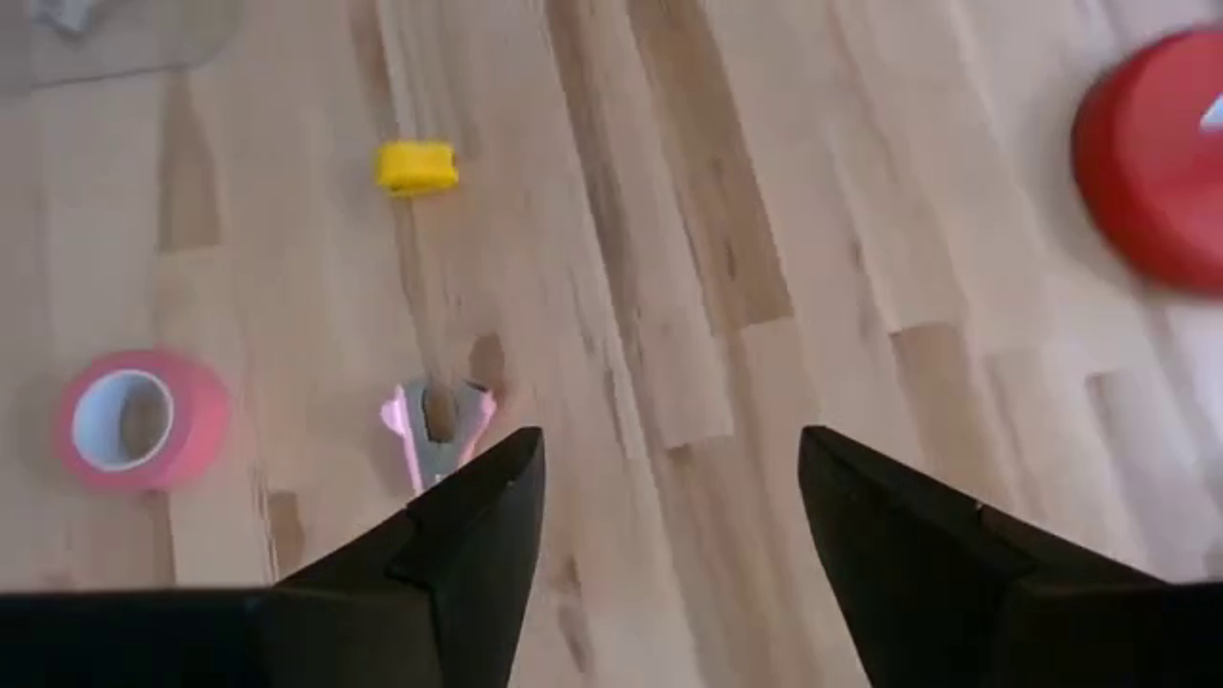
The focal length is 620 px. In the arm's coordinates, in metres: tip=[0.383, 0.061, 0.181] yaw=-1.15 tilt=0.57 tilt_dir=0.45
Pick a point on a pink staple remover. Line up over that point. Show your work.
Pink staple remover: pixel (436, 453)
Going straight down, the gripper lands at: (651, 467)
Gap right in the picture ≈ -0.096 m
Gap up in the picture ≈ 0.005 m
Picture right, in the arm's axes = (cos(yaw), sin(yaw)) = (cos(-1.15), sin(-1.15)) = (0.408, -0.913)
Picture up, in the arm's axes = (-sin(yaw), cos(yaw)) = (0.913, 0.408)
Move = gap right × picture right + gap up × picture up = -0.096 × (0.408, -0.913) + 0.005 × (0.913, 0.408) = (-0.035, 0.090) m
Target = tip + move = (0.383, 0.061) + (-0.035, 0.090) = (0.348, 0.151) m
Length of the move = √((-0.035)² + 0.090²) = 0.097 m
Lined up before moving (within 0.02 m)? 0.097 ≥ 0.02, so no
